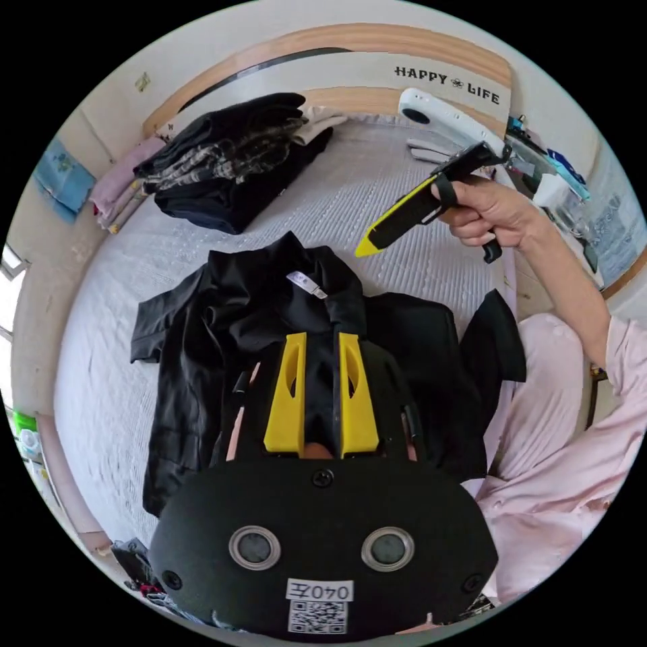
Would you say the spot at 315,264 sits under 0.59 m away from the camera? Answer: Yep.
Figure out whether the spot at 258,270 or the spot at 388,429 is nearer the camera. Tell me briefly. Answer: Closer: the spot at 388,429
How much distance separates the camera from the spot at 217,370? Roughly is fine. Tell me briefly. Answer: Somewhere near 0.22 m.
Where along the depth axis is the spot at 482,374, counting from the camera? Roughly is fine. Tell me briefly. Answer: Somewhere near 0.20 m.
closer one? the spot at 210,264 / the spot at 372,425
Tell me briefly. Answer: The spot at 372,425 is closer to the camera.
